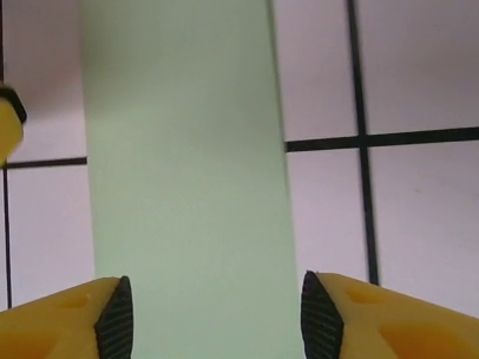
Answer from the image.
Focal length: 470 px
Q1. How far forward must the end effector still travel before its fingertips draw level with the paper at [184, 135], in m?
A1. Something like 0.104 m.

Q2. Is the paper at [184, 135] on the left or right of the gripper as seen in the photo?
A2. The answer is left.

